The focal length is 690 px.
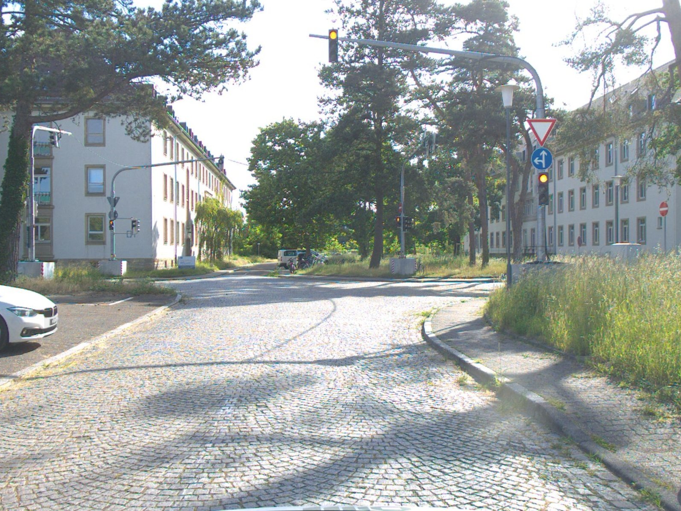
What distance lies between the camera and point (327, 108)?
48.2m

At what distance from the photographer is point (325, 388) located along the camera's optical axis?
784 centimetres

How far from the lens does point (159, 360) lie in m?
9.98

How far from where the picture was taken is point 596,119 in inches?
882

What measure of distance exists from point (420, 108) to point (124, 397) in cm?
3791

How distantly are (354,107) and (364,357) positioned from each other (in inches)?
1408

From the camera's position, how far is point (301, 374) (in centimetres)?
878

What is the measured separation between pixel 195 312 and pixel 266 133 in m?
44.6

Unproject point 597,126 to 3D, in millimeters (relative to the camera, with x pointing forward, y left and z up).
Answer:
(22056, -8150, 3911)

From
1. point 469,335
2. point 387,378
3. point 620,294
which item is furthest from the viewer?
point 469,335

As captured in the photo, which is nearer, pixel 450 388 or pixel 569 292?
pixel 450 388

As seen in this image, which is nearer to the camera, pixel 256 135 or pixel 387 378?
pixel 387 378

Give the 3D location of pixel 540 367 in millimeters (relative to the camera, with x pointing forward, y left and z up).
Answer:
(8831, -2544, -1358)

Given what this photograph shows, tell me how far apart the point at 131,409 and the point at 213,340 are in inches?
212

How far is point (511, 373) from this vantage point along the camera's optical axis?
8.19m

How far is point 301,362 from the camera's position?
384 inches

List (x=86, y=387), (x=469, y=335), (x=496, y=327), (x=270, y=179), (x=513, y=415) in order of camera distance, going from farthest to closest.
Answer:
(x=270, y=179), (x=496, y=327), (x=469, y=335), (x=86, y=387), (x=513, y=415)

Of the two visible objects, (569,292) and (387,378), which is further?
(569,292)

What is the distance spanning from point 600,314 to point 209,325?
324 inches

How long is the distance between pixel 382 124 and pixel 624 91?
83.8ft

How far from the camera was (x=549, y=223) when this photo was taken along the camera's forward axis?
262 feet

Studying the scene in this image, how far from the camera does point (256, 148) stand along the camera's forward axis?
199ft

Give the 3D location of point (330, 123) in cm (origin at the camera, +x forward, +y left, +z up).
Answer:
(4856, 70, 887)
